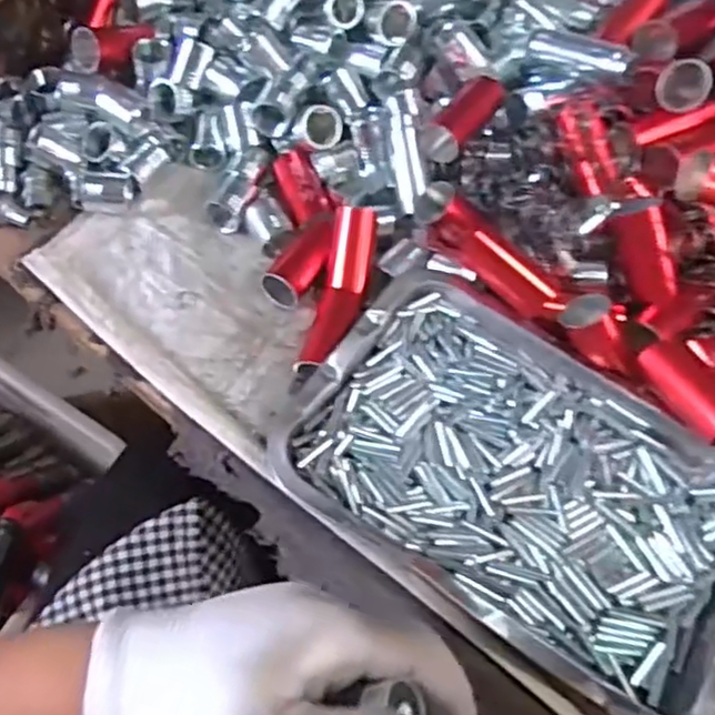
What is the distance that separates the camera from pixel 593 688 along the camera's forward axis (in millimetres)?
384

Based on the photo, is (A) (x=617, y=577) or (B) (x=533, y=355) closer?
(A) (x=617, y=577)

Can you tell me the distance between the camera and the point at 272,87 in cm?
51.4

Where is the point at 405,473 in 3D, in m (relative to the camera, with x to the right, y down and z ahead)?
(0.023, 0.067, 0.433)

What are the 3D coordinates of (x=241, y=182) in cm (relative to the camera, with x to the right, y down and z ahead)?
(-8.9, -12.9, 51.4)

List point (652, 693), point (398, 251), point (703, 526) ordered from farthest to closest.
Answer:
point (398, 251)
point (703, 526)
point (652, 693)

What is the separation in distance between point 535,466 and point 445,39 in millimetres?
309

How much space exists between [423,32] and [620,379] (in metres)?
0.300

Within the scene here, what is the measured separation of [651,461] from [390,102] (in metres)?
0.296

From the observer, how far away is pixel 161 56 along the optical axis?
1.694 feet

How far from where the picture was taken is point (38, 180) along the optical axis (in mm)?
495

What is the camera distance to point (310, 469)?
16.56 inches

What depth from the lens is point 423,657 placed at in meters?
0.282

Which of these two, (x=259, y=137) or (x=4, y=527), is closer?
(x=259, y=137)

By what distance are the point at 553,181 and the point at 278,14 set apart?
0.233 meters

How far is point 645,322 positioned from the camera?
49.6 centimetres

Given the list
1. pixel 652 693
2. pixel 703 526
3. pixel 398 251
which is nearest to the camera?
pixel 652 693

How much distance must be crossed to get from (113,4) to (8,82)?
0.362ft

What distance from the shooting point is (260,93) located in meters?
0.516

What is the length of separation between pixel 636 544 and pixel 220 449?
0.795ft

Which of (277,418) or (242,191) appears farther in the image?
(242,191)

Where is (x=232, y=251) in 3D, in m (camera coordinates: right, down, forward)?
(-0.095, -0.078, 0.514)

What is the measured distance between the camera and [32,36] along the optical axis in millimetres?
510
